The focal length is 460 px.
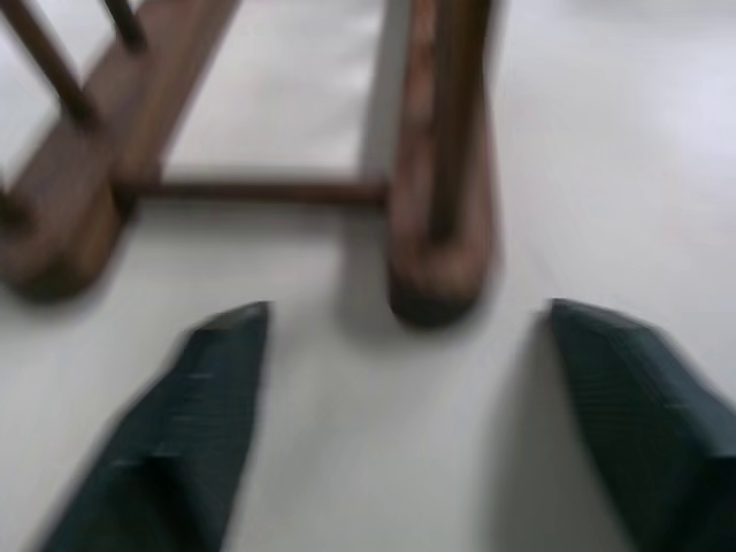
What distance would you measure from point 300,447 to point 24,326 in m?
0.072

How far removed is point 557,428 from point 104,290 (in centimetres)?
10.5

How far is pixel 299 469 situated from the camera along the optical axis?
0.277 feet

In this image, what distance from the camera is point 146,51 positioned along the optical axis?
0.148 metres

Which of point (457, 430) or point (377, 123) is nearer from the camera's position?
point (457, 430)

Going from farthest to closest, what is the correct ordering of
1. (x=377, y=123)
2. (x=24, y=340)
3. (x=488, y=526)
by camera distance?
(x=377, y=123), (x=24, y=340), (x=488, y=526)

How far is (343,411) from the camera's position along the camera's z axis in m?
0.090

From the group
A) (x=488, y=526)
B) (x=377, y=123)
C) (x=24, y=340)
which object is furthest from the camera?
(x=377, y=123)

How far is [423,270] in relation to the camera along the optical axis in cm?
8.7

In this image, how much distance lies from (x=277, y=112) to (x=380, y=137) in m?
0.035

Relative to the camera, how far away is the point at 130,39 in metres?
0.147

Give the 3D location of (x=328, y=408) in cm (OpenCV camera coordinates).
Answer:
(-0.8, 2.6, 9.1)

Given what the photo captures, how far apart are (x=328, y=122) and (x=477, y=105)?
0.265 feet

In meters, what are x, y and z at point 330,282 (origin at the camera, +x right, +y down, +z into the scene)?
(-0.009, 0.001, 0.107)

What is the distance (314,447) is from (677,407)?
2.37 inches

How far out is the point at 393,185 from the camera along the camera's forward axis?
3.87 inches

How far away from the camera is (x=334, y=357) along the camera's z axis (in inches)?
3.82

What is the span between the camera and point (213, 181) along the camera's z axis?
118 mm

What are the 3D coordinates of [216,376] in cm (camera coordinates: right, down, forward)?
(-2.4, 1.6, 7.4)

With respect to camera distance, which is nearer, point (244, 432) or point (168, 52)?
point (244, 432)

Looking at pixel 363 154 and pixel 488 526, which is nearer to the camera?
pixel 488 526

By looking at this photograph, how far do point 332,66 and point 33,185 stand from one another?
96mm

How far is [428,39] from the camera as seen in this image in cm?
13.5
